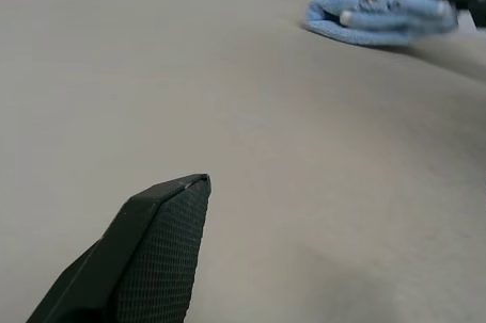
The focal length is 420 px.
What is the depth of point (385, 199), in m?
0.21
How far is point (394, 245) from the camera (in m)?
0.18
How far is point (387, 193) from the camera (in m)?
0.22
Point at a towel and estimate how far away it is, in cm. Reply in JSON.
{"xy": [387, 11], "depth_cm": 44.8}
